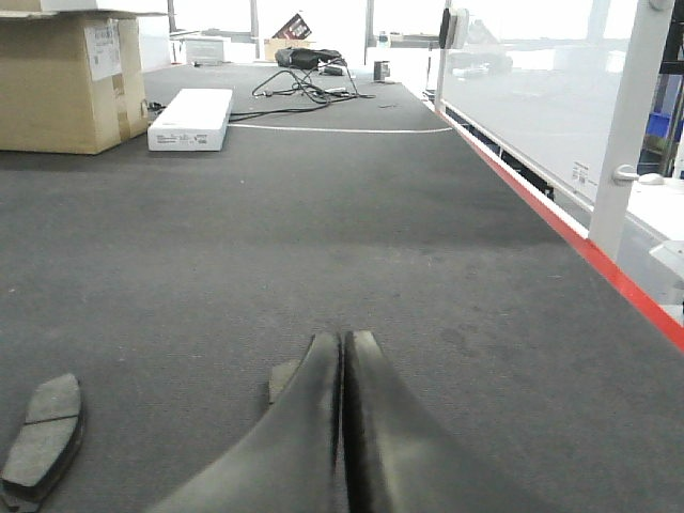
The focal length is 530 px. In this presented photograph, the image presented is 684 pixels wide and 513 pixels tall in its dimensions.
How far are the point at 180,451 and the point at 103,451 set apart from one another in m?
0.048

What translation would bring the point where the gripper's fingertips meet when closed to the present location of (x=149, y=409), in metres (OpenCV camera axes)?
(-0.135, 0.090, 0.253)

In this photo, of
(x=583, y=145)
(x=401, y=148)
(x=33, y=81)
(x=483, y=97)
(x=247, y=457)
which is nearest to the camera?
(x=247, y=457)

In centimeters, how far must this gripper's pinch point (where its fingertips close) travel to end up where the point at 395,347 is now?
33.9

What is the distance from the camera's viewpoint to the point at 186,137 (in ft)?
3.501

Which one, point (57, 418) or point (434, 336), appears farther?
point (434, 336)

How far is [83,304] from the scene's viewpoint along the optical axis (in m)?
0.503

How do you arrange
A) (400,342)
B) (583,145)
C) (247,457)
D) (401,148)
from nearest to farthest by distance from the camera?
(247,457) → (400,342) → (583,145) → (401,148)

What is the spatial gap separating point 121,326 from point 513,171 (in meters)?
0.764

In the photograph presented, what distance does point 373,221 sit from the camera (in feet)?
2.407

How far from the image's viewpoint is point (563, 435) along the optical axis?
14.29 inches

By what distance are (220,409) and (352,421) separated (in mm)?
298

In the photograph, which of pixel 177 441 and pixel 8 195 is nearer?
pixel 177 441

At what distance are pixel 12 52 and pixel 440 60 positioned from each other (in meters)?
1.260

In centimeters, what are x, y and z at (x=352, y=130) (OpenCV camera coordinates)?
(2.7, -27.4, 133.1)

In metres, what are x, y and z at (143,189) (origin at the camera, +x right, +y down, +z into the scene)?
(-0.312, -0.079, 0.836)

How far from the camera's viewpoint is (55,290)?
0.527 metres

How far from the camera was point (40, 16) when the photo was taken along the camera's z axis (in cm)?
84.7

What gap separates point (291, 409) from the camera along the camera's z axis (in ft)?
0.279

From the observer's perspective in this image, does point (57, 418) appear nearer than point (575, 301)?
Yes

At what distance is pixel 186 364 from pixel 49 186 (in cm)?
56.0

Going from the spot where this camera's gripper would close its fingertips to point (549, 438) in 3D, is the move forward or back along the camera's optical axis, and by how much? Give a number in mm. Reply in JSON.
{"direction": "forward", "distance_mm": 240}

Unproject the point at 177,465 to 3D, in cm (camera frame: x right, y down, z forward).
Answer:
(-10.1, 14.0, 33.0)

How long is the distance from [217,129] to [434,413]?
0.840 meters

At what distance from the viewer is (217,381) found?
15.90 inches

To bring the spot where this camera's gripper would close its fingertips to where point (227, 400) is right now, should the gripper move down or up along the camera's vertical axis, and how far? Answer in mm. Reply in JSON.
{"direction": "down", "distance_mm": 87}

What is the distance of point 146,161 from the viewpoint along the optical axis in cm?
98.7
